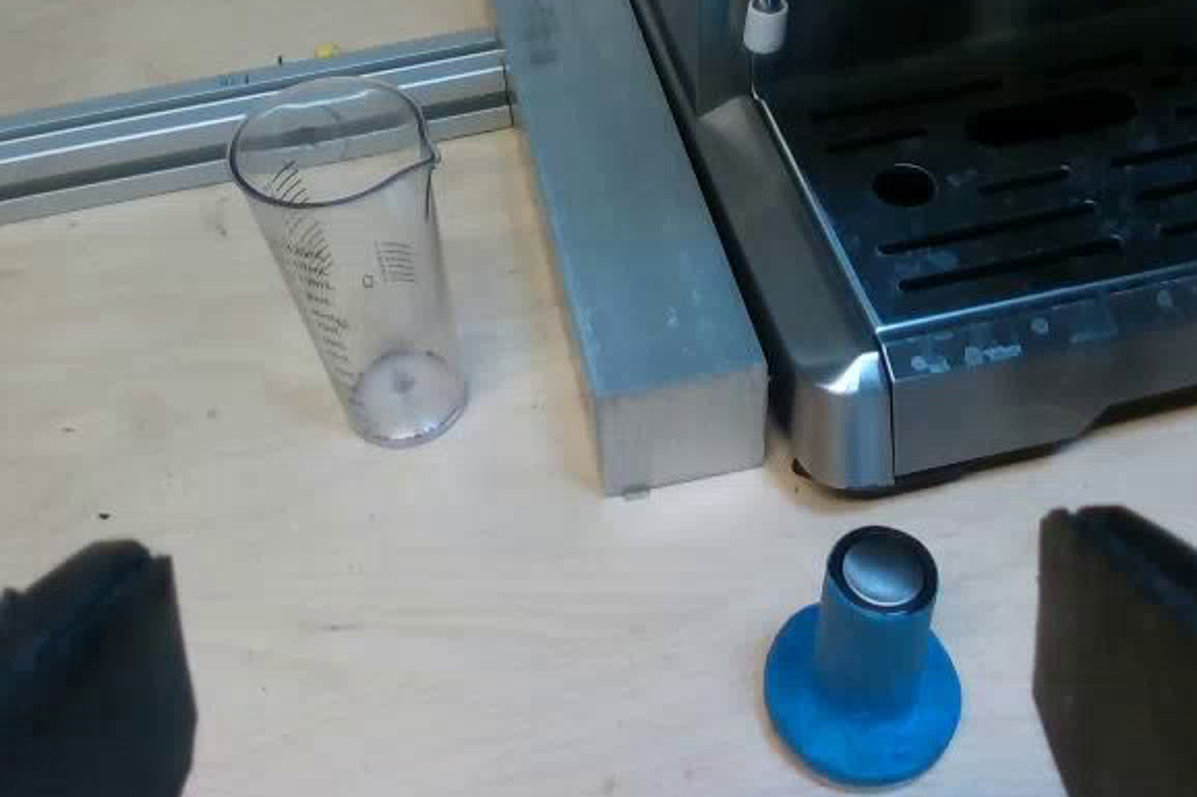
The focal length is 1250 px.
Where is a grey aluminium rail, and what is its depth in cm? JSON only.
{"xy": [193, 123], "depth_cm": 48.3}
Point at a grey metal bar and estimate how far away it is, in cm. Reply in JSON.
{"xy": [618, 203], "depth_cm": 40.3}
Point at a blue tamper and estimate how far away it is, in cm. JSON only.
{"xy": [864, 659], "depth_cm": 30.8}
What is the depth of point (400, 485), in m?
0.400
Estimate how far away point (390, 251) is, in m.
0.339
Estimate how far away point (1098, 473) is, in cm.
38.3
